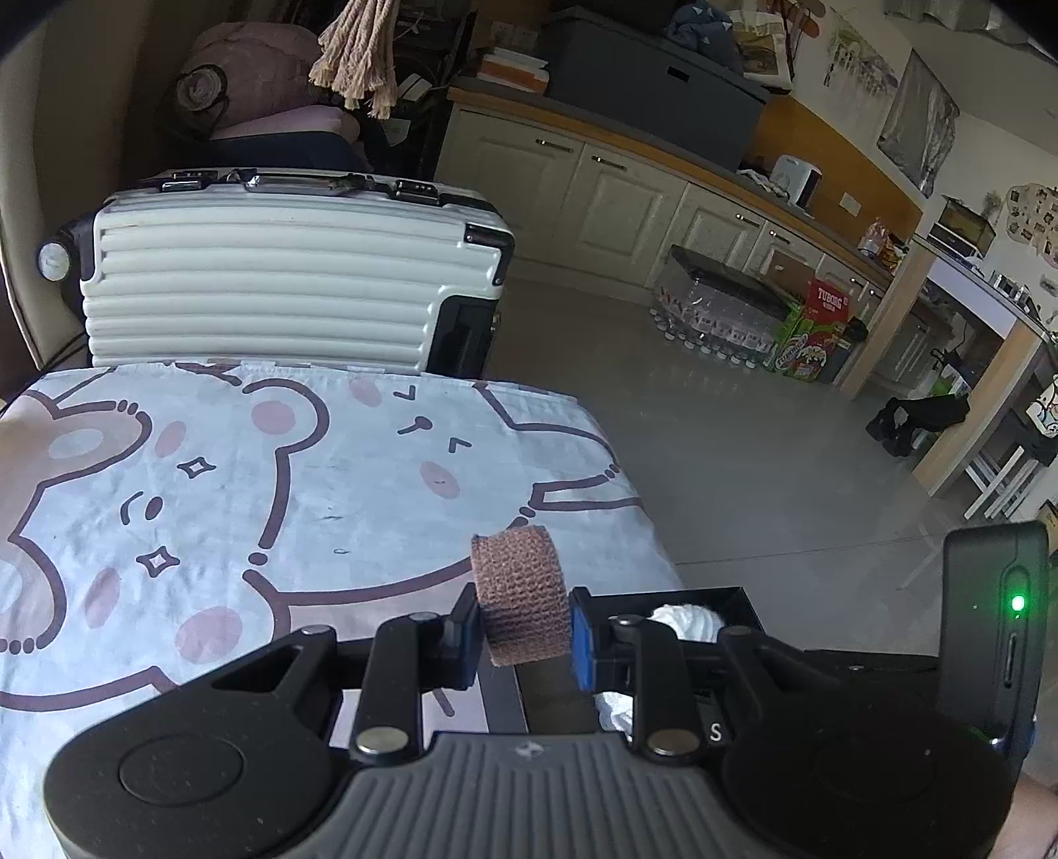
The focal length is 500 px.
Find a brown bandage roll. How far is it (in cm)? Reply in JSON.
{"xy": [523, 598], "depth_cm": 13.2}
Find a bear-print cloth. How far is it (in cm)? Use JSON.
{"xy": [185, 514], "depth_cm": 32.8}
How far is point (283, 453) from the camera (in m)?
0.407
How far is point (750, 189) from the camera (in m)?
1.259
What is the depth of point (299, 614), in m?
0.307
